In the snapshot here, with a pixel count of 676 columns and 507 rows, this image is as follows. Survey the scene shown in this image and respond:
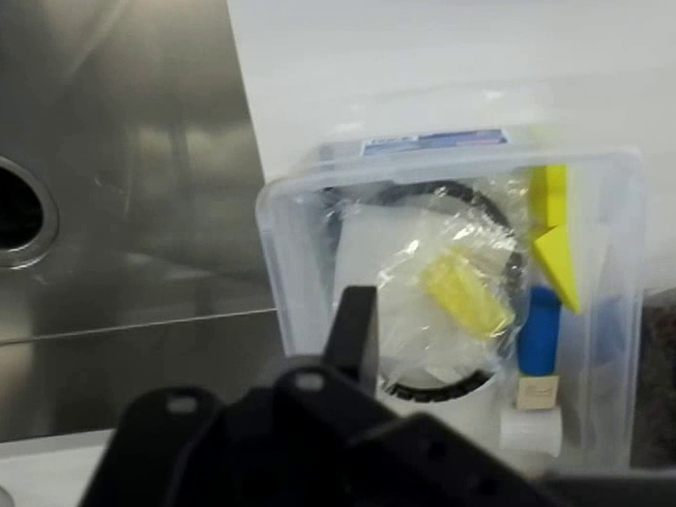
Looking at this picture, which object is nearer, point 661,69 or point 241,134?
point 661,69

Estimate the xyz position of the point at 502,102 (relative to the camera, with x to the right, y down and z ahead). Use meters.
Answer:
(0.105, -0.097, 0.441)

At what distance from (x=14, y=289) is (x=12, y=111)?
181mm

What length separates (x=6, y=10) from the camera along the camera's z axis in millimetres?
592

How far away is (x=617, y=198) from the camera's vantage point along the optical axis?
46.4 centimetres

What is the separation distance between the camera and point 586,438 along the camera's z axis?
1.707ft

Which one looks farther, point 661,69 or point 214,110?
point 214,110

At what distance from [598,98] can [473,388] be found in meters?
0.23

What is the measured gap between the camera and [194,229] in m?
0.69

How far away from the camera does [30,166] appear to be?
0.66 m

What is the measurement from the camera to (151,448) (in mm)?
102

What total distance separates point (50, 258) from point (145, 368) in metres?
0.14

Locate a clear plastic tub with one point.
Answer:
(631, 280)

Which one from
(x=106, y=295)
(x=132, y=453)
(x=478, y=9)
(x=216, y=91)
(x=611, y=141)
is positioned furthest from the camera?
(x=106, y=295)

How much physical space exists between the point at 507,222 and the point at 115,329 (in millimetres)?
444

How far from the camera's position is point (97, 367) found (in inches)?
29.82

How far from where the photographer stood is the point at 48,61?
2.005 feet

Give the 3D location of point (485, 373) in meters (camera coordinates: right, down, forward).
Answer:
(0.111, 0.090, 0.522)
